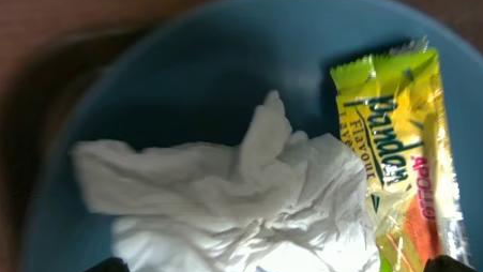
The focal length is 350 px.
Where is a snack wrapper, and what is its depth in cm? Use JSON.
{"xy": [391, 100], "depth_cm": 15.2}
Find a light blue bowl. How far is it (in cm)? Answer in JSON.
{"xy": [257, 43], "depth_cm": 14.8}
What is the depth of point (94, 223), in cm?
13.1
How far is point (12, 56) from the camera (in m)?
0.162
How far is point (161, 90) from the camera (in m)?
0.142
